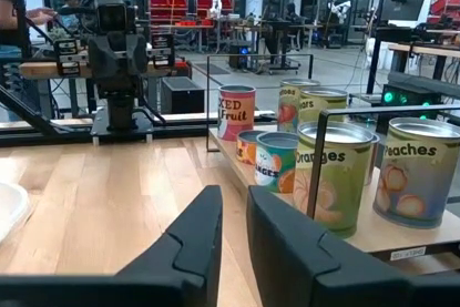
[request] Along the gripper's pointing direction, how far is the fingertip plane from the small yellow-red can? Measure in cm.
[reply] 42.9cm
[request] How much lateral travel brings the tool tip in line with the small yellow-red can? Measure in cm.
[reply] right 5.4cm
